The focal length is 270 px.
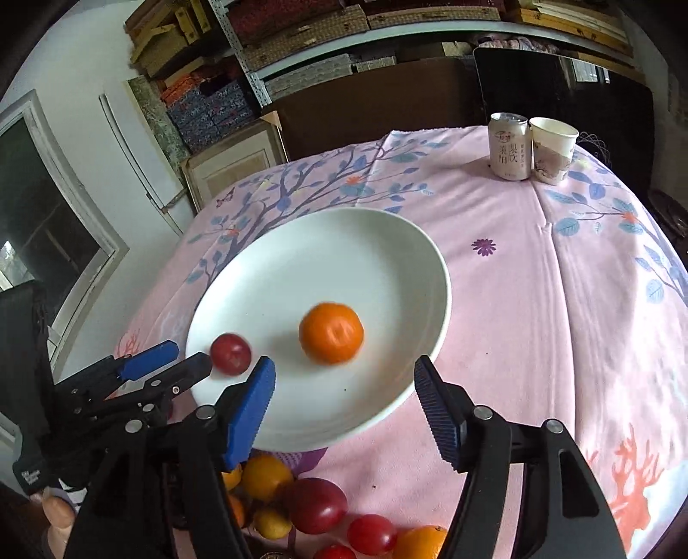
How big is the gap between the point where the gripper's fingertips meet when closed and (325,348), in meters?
0.060

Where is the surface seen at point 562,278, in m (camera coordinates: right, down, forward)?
(0.199, -0.013, 0.184)

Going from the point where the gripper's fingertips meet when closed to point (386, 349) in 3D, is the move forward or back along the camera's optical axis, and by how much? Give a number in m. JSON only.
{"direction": "forward", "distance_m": 0.071}

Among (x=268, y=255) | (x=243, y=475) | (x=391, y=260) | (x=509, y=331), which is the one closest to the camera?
(x=243, y=475)

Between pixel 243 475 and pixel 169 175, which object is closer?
pixel 243 475

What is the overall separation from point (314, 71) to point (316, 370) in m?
1.186

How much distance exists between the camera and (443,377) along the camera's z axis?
17.8 centimetres

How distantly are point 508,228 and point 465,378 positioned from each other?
0.580 ft

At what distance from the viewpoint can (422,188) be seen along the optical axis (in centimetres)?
33.6

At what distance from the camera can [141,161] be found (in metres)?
0.948

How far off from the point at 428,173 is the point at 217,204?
1.600 ft

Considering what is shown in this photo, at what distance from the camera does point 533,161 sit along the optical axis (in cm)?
27.8

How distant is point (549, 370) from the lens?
146 mm

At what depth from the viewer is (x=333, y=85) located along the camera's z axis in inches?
33.02

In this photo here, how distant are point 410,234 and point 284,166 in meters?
0.452

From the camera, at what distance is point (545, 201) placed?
0.811ft

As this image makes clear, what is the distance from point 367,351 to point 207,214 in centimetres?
54.3

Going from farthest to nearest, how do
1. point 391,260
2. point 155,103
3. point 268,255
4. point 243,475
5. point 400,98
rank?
point 155,103, point 400,98, point 268,255, point 391,260, point 243,475

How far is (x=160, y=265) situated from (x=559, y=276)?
1.536 metres

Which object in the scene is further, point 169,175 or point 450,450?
point 169,175

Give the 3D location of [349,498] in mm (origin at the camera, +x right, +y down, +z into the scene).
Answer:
(2, 139, 140)

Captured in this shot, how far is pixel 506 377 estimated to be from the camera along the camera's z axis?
159 mm

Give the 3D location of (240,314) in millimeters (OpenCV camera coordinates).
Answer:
(-118, 24, 280)

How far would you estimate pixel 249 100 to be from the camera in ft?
3.200

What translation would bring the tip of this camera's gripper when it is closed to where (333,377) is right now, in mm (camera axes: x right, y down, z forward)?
(-11, 30, 71)

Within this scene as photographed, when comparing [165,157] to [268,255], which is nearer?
[268,255]

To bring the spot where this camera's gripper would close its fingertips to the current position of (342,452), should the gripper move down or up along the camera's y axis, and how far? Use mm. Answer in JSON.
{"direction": "down", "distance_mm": 76}
